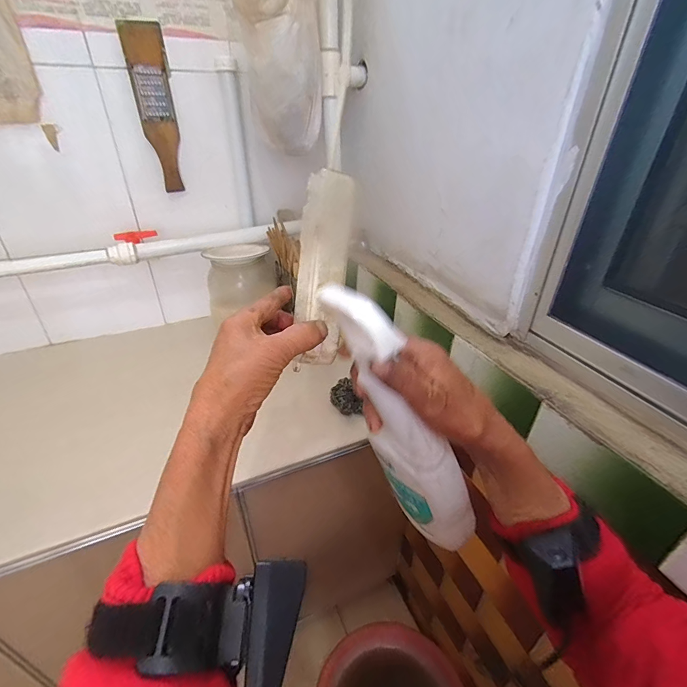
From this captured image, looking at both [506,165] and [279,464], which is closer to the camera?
[506,165]

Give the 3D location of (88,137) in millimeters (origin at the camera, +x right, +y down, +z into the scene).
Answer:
(-499, -404, 726)

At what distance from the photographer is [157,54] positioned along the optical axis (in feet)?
2.275

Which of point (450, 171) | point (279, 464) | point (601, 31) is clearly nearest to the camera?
point (601, 31)

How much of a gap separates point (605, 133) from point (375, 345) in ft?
1.057

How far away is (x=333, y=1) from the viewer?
1.997ft

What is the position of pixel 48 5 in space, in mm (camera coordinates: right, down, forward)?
(-491, -562, 617)

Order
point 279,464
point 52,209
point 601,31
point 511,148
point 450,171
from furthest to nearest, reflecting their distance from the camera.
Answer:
1. point 52,209
2. point 279,464
3. point 450,171
4. point 511,148
5. point 601,31

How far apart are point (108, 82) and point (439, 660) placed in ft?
4.815

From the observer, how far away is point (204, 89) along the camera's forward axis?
756mm

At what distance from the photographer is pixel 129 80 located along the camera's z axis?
2.283ft

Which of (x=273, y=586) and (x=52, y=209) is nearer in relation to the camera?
(x=273, y=586)

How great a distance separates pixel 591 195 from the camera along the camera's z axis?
1.253ft

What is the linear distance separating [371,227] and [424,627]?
108.7cm

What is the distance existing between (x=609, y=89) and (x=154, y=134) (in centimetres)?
77.1

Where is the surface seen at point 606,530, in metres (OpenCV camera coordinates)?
(0.223, 0.159, 0.315)

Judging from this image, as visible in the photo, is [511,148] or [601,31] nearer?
[601,31]

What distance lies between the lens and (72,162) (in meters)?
0.739

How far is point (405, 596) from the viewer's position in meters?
1.126

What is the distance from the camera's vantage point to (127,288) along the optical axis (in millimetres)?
915

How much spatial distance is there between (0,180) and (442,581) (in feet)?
4.021

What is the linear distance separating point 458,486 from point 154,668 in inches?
9.51

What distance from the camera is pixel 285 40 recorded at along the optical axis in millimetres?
531
